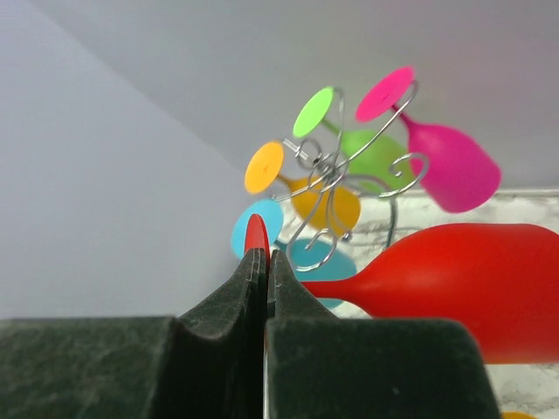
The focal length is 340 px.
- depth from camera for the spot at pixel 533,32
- 359 millimeters.
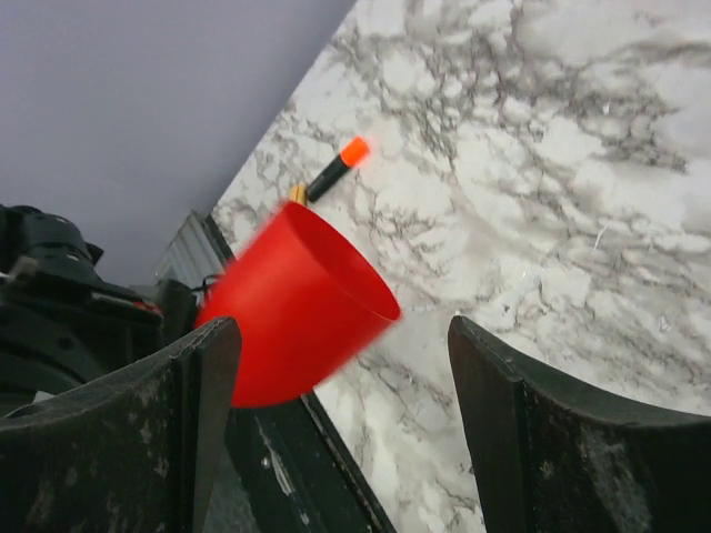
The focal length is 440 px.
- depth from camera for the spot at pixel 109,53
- 594 millimeters.
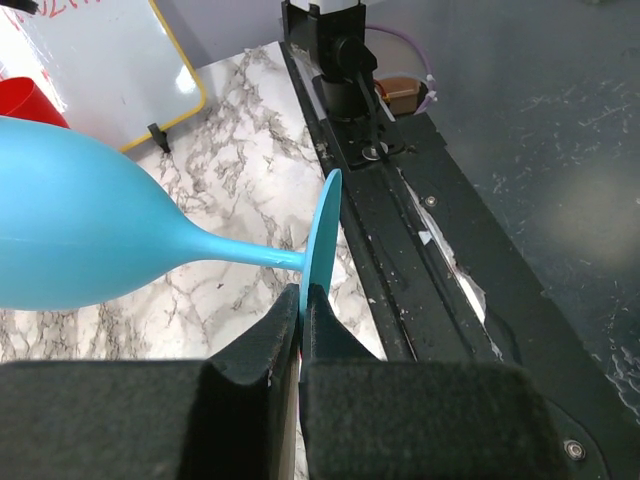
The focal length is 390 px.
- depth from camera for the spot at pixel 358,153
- 463 millimeters.
